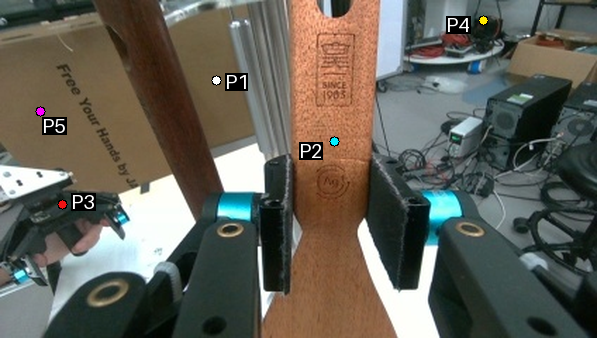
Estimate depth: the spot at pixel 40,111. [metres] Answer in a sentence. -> It's 1.178 m away.
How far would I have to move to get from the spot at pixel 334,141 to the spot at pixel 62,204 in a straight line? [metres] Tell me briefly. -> Around 0.472 m.
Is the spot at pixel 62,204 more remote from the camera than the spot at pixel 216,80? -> no
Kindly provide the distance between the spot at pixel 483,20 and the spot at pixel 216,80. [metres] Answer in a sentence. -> It's about 2.379 m.
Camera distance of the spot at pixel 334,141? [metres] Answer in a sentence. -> It's 0.093 m away.
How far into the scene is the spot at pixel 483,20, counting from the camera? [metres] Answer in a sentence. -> That's 2.651 m.
